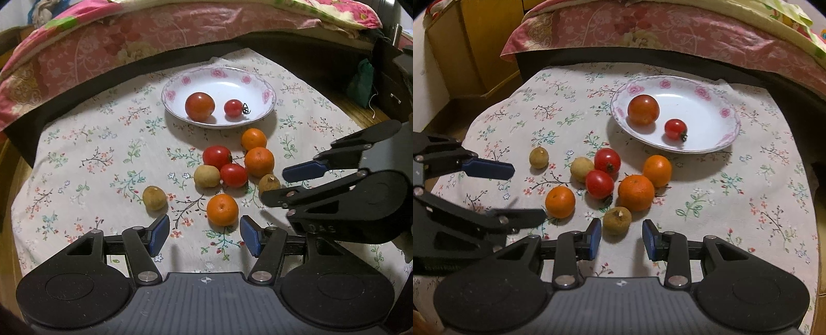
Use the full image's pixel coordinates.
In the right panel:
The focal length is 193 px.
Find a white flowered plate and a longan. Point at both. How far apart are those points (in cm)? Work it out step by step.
White flowered plate: pixel (671, 78), depth ≈ 29.0 cm
Longan: pixel (617, 220), depth ≈ 16.7 cm
Offset in the image plane ≈ 23.0 cm
Depth offset = 29.0 - 16.7 = 12.3 cm
Straight-line distance = √(offset in the image plane² + depth offset²) = √(23.0² + 12.3²) = 26.1 cm
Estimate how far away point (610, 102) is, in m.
0.30
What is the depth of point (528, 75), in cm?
45.6
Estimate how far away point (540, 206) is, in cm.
19.9
